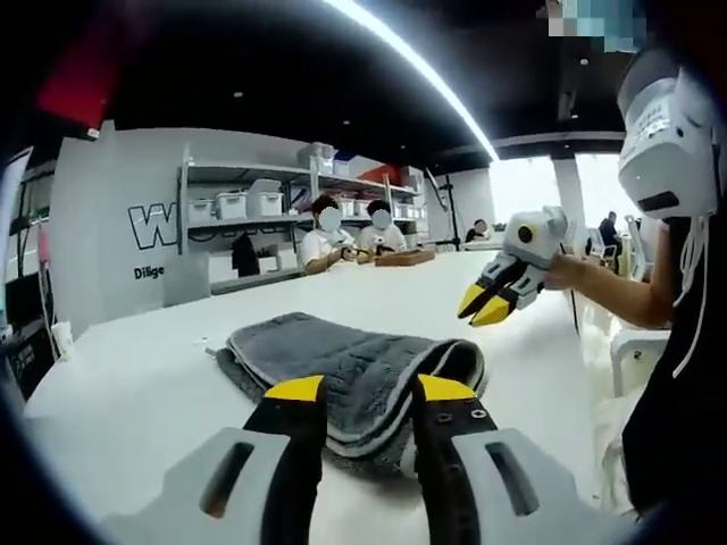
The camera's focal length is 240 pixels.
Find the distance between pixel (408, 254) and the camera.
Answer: 140.1 cm
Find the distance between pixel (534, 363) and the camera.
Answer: 21.8 cm
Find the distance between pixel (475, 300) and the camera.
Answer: 26.0 cm
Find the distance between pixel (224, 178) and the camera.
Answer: 215.1 cm
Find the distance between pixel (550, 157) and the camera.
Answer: 407.8 cm
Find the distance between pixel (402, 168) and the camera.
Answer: 497.0 cm
